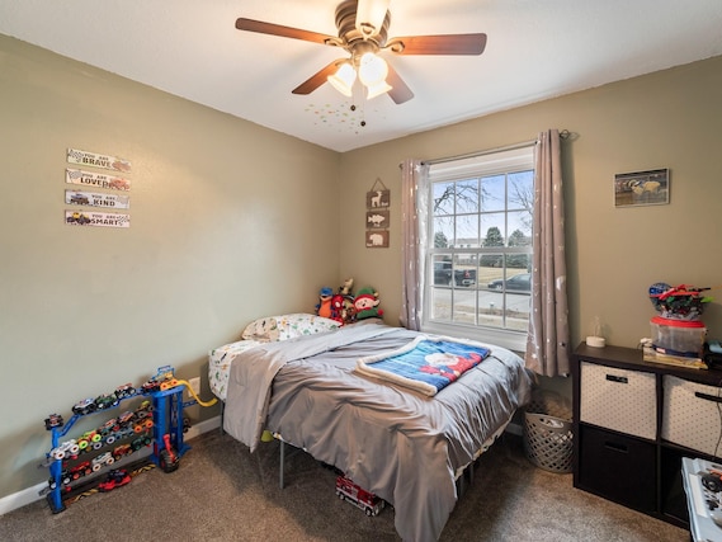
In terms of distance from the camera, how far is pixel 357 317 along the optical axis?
319cm

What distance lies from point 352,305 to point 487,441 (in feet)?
6.01

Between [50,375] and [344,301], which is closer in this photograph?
[50,375]

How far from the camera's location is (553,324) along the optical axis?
2173mm

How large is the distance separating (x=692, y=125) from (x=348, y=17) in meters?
2.03

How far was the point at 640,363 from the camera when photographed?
1693 mm

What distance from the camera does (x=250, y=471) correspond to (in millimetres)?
2096

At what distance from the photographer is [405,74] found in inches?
81.5

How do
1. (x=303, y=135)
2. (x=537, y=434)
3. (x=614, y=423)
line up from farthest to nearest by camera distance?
(x=303, y=135)
(x=537, y=434)
(x=614, y=423)

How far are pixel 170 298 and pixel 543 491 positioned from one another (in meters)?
2.70

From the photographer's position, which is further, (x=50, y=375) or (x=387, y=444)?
(x=50, y=375)

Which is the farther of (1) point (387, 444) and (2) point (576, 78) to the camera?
(2) point (576, 78)

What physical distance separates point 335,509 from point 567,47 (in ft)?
9.15

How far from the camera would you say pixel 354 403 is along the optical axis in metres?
1.57

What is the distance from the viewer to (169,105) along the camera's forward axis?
7.89ft

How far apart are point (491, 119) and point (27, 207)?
3.08 m

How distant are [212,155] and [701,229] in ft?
10.8

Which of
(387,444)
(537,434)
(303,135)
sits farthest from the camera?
(303,135)

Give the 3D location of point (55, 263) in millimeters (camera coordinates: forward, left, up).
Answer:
(1972, 1746, 43)

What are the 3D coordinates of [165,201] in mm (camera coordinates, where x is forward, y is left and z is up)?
(2389, 1370, 491)

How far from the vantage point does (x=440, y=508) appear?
1233 mm

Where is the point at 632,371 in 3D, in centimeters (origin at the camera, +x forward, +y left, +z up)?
(171, -147, -54)

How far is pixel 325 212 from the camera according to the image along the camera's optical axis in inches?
138
